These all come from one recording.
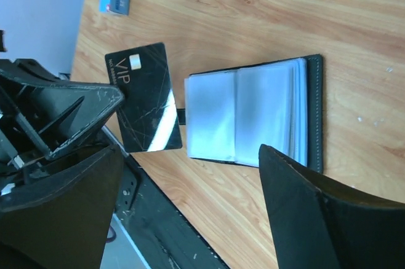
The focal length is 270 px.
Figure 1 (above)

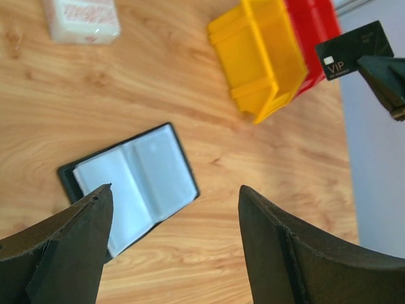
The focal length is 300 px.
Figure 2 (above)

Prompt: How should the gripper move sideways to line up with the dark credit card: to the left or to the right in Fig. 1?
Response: left

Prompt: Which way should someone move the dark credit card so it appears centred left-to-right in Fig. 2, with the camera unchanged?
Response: left

